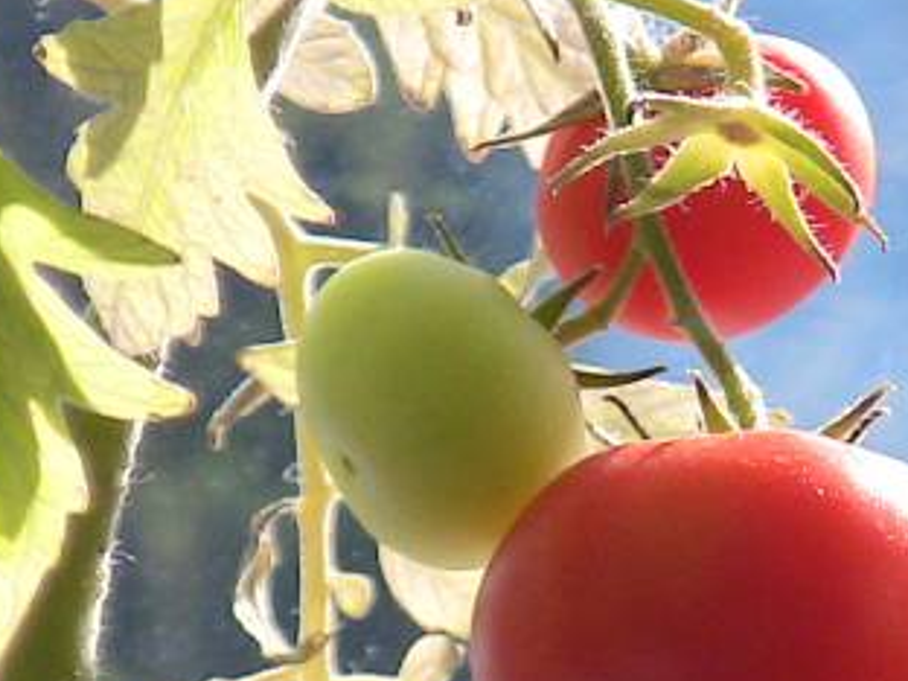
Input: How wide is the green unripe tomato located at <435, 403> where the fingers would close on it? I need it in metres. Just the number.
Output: 0.029
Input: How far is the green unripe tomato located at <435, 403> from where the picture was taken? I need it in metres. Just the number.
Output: 0.400
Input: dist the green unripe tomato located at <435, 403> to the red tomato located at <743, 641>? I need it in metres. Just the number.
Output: 0.042
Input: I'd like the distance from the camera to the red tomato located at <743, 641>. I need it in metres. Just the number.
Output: 0.391
